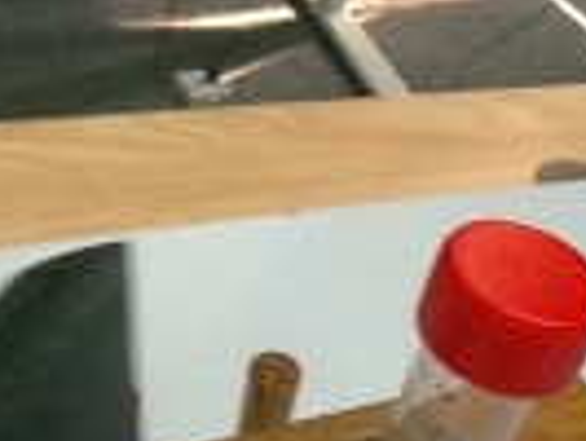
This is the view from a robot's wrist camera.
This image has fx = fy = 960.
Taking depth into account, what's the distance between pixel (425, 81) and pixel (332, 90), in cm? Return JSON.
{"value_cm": 18.9}
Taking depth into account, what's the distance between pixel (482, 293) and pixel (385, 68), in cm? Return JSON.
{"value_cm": 154.5}
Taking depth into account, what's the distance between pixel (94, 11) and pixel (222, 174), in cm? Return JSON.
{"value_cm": 139.0}
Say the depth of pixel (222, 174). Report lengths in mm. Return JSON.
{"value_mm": 373}
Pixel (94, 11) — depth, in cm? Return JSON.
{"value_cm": 168.4}
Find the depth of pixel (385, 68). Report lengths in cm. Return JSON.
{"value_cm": 162.1}
